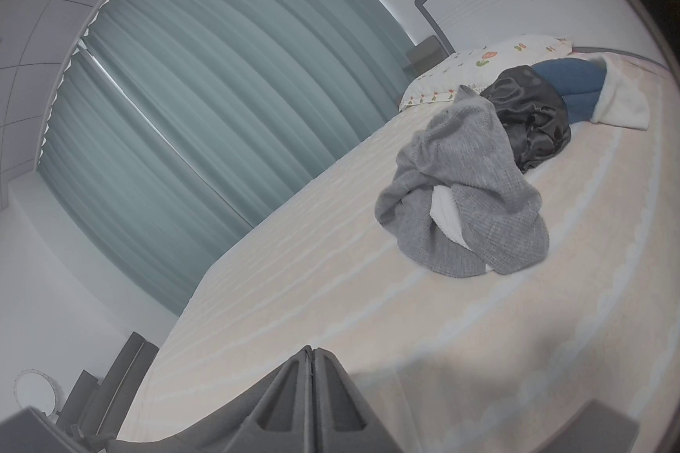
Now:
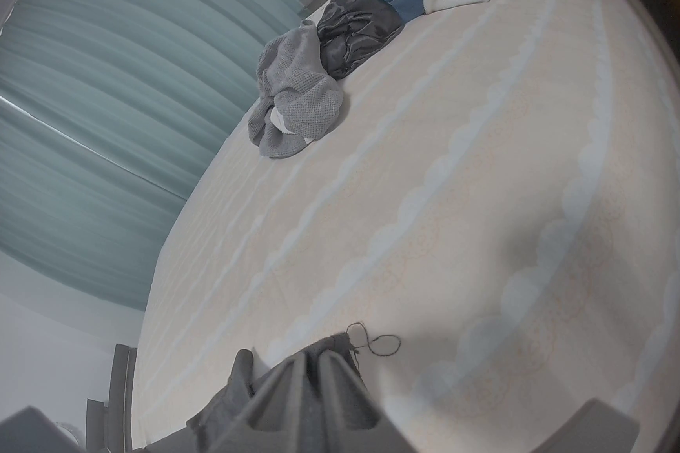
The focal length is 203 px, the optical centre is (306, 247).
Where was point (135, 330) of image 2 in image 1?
[156, 325]
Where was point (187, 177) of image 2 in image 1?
[259, 205]
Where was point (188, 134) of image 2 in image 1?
[272, 164]
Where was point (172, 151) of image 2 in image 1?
[252, 175]
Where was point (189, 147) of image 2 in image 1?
[269, 177]
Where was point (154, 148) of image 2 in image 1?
[235, 166]
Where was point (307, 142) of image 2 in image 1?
[486, 270]
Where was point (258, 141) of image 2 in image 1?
[386, 221]
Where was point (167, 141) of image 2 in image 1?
[250, 164]
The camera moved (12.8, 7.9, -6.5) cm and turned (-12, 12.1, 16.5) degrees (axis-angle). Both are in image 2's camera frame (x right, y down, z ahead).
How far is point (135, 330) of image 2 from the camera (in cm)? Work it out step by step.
In image 1: (156, 325)
Lens distortion: too large to triangulate
Depth by eye ≈ 180.0 cm
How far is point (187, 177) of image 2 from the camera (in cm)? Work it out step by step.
In image 1: (259, 205)
Lens distortion: too large to triangulate
Depth by eye ≈ 136.0 cm
